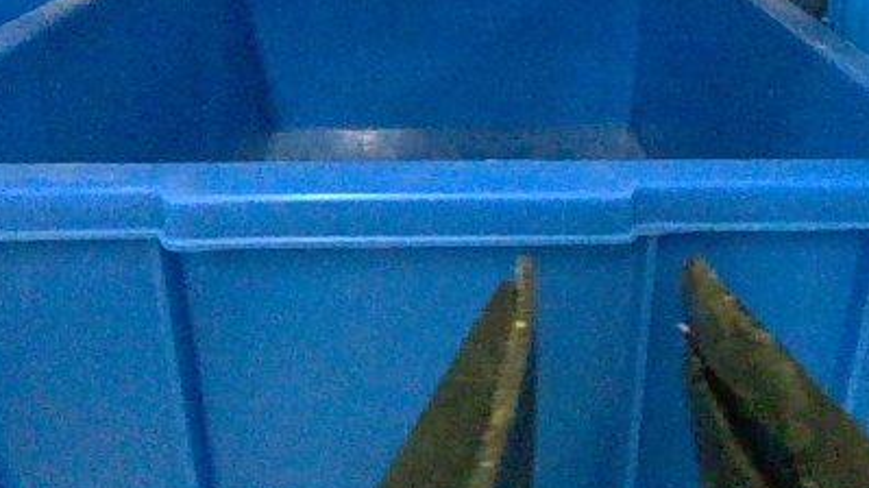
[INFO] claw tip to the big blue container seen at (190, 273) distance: 6.5 inches
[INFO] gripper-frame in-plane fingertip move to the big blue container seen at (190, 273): left 3.8 inches, then down 3.3 inches
